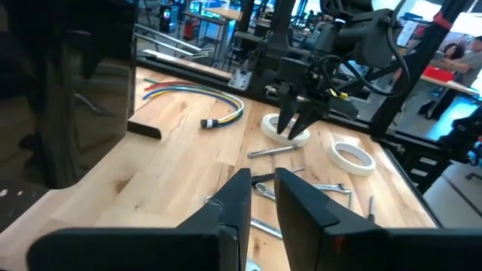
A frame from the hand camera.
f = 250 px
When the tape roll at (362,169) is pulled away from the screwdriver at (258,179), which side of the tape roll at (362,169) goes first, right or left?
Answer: Right
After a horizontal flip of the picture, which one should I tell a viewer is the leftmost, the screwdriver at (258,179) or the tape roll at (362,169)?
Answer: The tape roll
